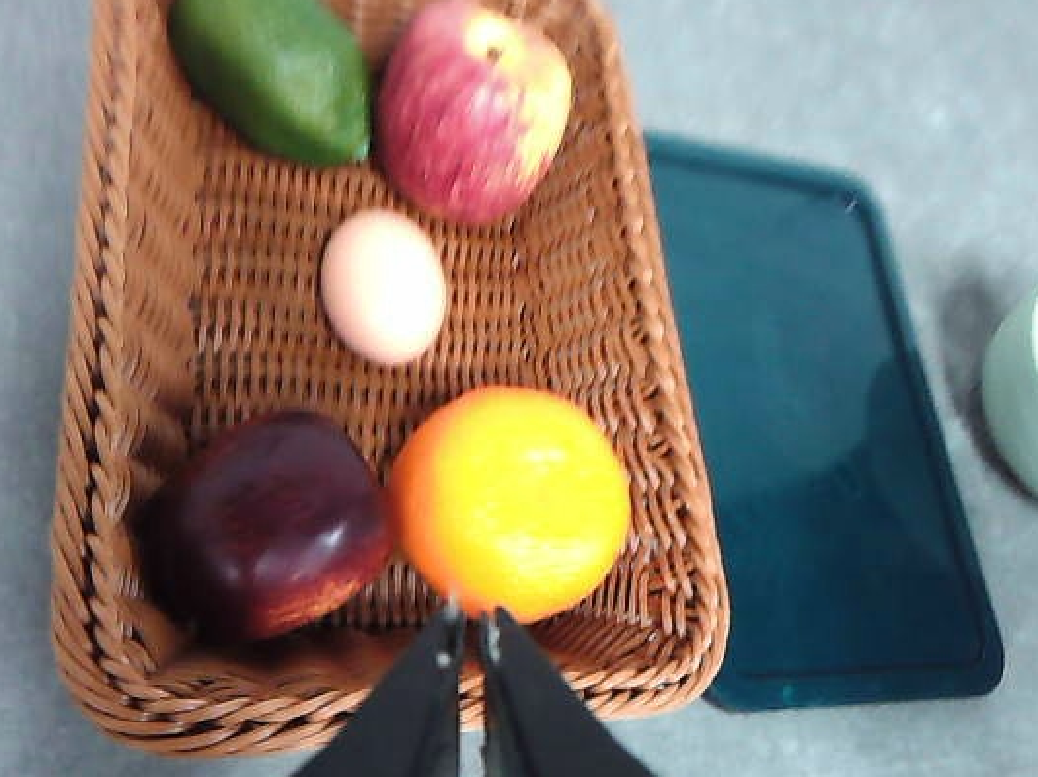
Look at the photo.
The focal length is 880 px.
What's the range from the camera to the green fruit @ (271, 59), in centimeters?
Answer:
30.1 centimeters
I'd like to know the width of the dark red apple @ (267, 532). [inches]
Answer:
2.7 inches
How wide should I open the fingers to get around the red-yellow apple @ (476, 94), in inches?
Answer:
2.6 inches
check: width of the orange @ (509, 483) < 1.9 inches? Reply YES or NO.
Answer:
NO
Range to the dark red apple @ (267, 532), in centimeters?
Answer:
23.2 centimeters
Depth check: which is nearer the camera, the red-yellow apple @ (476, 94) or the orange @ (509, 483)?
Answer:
the orange
